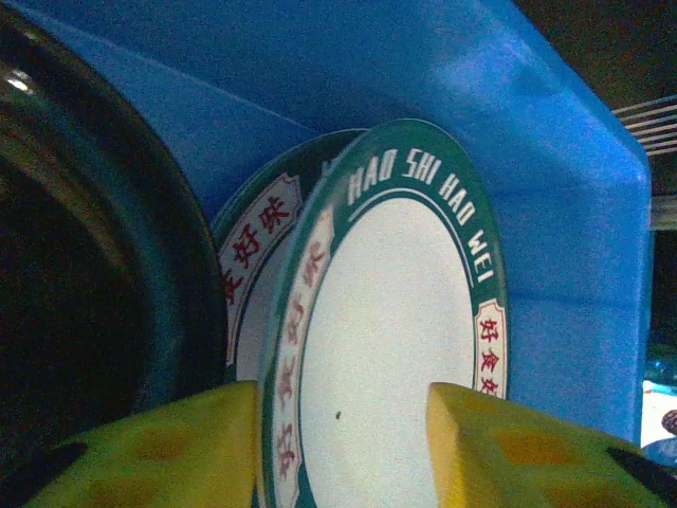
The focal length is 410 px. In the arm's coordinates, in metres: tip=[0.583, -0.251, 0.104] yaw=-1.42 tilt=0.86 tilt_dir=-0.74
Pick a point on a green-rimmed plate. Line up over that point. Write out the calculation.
Green-rimmed plate: pixel (391, 298)
Spot straight below the gripper: (274, 378)
Error right in the image ≈ 0.048 m
Error up in the image ≈ 0.020 m
Image right, in the arm's axes = (cos(yaw), sin(yaw)) = (cos(-1.42), sin(-1.42)) = (0.150, -0.989)
Image up, in the arm's axes = (-sin(yaw), cos(yaw)) = (0.989, 0.150)
Move = error right × image right + error up × image up = 0.048 × (0.150, -0.989) + 0.020 × (0.989, 0.150) = (0.027, -0.044) m
New position = tip + move = (0.583, -0.251) + (0.027, -0.044) = (0.610, -0.295) m
Distance to move = √(0.027² + (-0.044)²) = 0.052 m
Lined up before the move (within 0.02 m)? 0.052 ≥ 0.02, so no
